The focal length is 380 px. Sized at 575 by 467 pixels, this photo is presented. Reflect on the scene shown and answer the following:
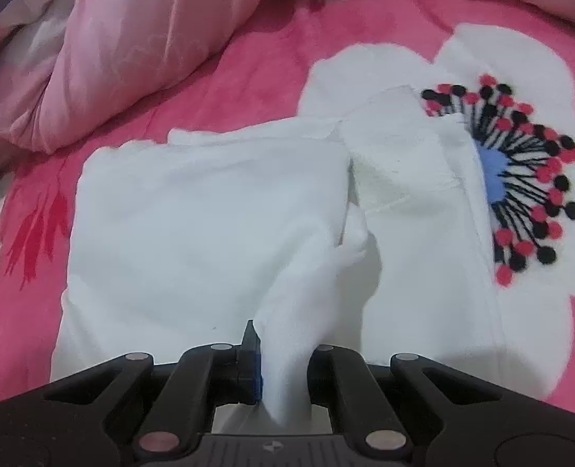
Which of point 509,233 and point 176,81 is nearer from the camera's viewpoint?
point 509,233

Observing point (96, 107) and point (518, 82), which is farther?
point (96, 107)

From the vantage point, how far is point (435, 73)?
22.3cm

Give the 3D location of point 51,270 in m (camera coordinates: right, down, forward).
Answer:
(-0.211, 0.034, 0.302)

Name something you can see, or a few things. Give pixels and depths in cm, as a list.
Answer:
- rumpled pink quilt [119,10]: 23.9 cm
- pink flowered blanket [380,35]: 25.2 cm

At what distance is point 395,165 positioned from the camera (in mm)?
187

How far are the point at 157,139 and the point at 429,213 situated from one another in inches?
8.64

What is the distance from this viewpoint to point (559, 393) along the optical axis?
13.4 centimetres

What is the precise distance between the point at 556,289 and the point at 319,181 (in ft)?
0.412

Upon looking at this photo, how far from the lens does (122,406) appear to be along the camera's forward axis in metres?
0.067

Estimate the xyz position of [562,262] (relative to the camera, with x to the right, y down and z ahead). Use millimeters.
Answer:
(134, 14, 155)

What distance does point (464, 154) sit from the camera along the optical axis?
18.6 centimetres

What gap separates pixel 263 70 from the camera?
278mm

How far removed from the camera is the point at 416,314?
16.3 centimetres

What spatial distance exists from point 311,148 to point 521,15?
20.1 centimetres

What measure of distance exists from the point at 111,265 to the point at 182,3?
193 millimetres

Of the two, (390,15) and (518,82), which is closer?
(518,82)

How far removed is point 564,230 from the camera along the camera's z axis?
0.525 feet
